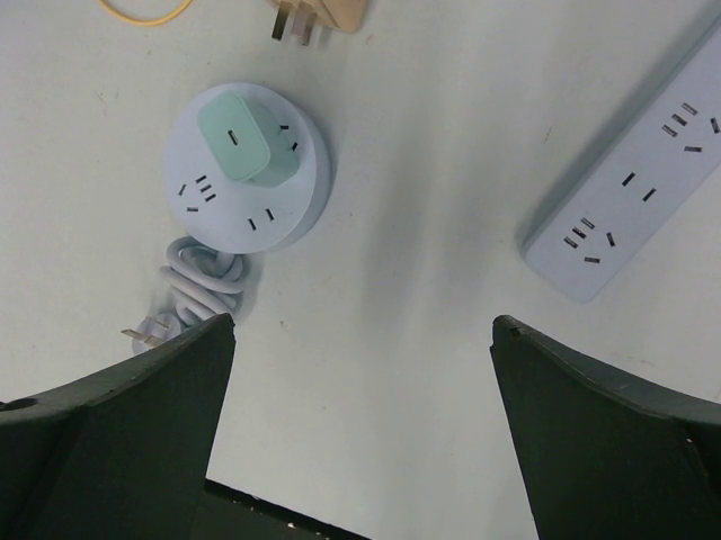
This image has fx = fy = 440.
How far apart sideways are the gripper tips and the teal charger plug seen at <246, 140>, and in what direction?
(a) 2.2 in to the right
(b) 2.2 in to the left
b
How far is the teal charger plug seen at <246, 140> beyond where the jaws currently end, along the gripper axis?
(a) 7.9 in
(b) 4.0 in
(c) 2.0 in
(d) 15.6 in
b
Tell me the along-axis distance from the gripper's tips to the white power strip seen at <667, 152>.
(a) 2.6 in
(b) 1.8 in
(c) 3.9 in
c
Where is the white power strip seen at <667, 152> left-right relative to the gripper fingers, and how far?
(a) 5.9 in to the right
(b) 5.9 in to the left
a
